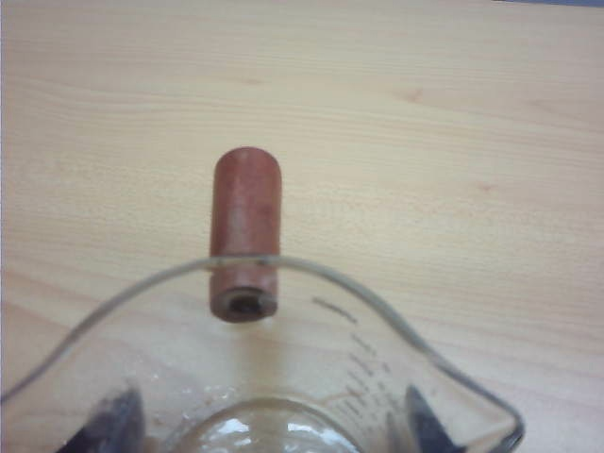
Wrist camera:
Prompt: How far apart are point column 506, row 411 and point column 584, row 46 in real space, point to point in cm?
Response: 30.0

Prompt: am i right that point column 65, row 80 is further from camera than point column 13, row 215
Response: Yes.

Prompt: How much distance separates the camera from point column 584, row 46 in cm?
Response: 30.7

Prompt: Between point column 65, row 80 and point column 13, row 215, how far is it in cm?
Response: 11.8

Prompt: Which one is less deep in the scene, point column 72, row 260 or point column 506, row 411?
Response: point column 506, row 411

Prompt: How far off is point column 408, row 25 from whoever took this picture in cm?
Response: 32.8

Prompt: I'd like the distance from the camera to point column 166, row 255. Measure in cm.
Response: 15.2

